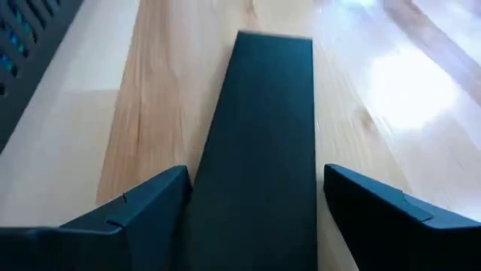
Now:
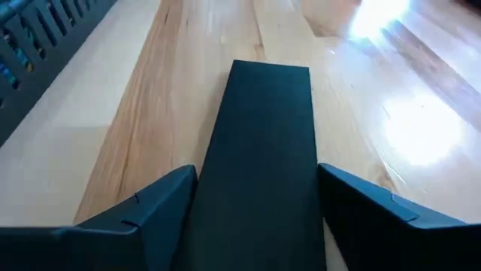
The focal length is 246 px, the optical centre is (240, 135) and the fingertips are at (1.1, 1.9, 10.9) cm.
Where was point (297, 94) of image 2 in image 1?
[300, 71]
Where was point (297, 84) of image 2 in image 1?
[300, 59]
